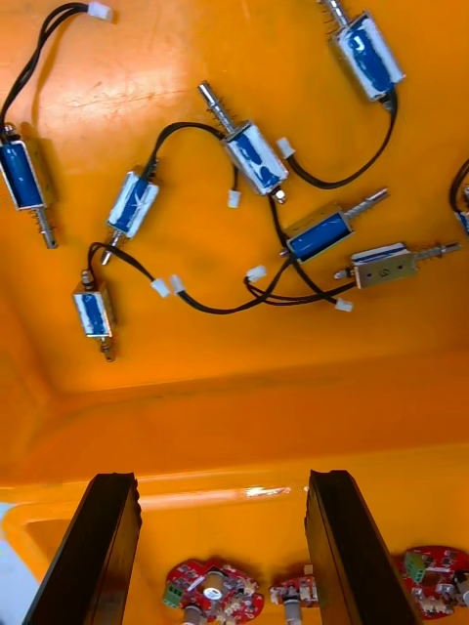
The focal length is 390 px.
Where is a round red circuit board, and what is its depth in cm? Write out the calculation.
Location: (239, 598)
Opposite edges: (172, 569), (259, 613)
Apparent size = sqrt((259 - 172)**2 + (613 - 569)**2) = 97 px
Physical size ~ 9.0 cm
Depth = focal length * physical size / apparent size = 390 * 9.0 / 97 = 36.2 cm
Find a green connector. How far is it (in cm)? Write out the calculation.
Location: (171, 596)
Opposite edges: (169, 605), (175, 586)
Apparent size = sqrt((175 - 169)**2 + (605 - 586)**2) = 20 px
Physical size ~ 1.7 cm
Depth = focal length * physical size / apparent size = 390 * 1.7 / 20 = 33.1 cm
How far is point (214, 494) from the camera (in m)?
0.197
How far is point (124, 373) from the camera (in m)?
0.244
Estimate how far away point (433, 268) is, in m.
0.204
